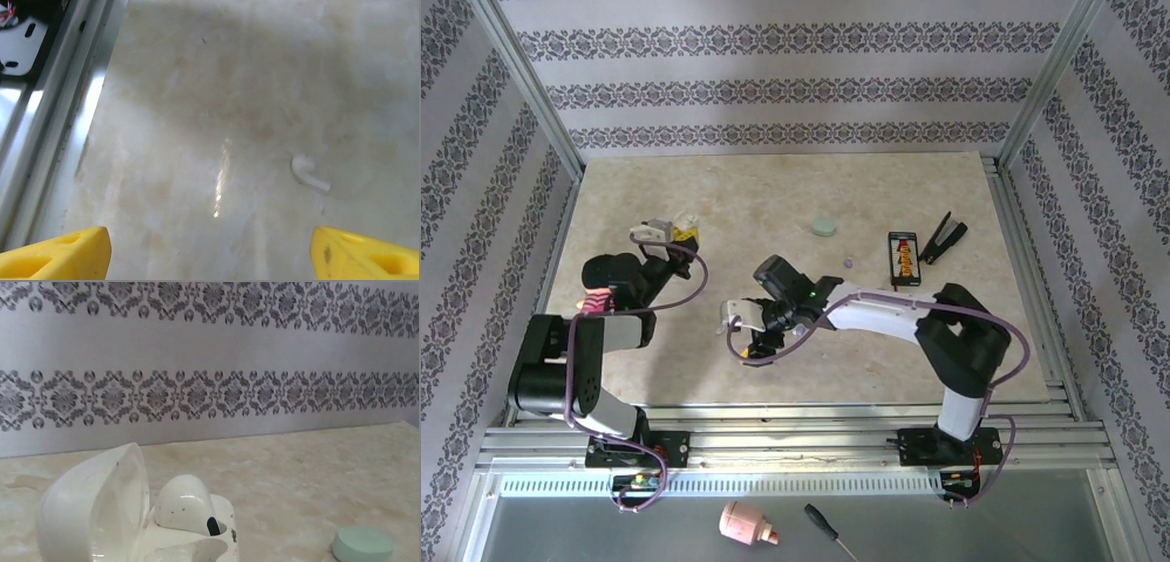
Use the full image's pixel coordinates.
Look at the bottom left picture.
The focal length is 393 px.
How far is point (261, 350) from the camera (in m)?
0.56
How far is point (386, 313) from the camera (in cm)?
63.3
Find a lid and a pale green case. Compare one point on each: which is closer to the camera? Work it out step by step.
Lid: pixel (97, 521), depth ~ 6.7 cm
Pale green case: pixel (363, 546), depth ~ 37.4 cm
Depths: 6.7 < 37.4
Answer: lid
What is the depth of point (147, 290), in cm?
44.5
